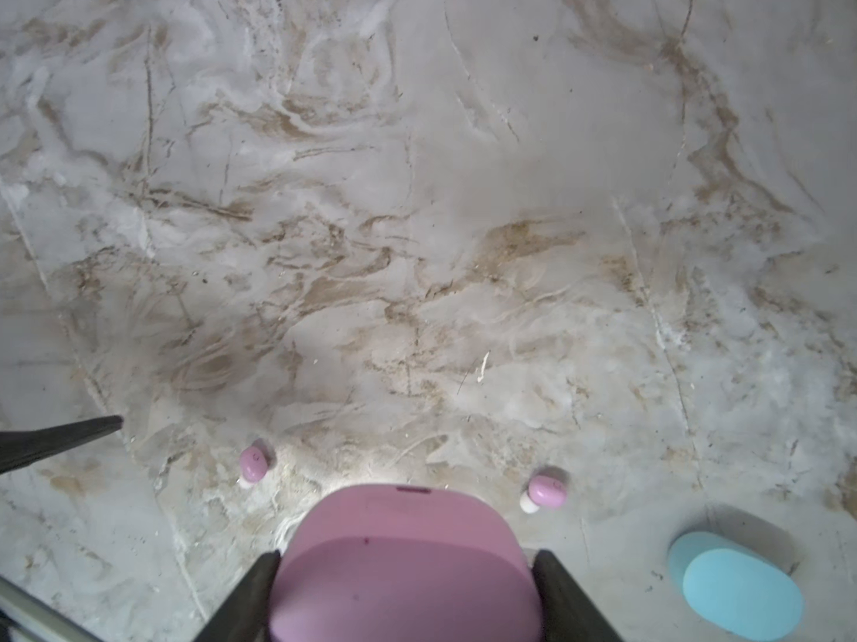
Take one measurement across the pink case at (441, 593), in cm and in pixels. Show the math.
True span ≈ 5.7 cm
Edge pixels: (271, 593), (537, 593)
Span in pixels = 537 - 271 = 266 px
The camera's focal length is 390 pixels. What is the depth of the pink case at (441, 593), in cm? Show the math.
Depth = focal length × true span / span in pixels = 390 × 5.7 / 266 = 8.4 cm
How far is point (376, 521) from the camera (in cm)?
8.9
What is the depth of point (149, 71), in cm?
26.9
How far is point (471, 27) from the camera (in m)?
0.234
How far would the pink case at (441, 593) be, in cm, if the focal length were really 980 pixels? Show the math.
Depth = focal length × true span / span in pixels = 980 × 5.7 / 266 = 21.0 cm
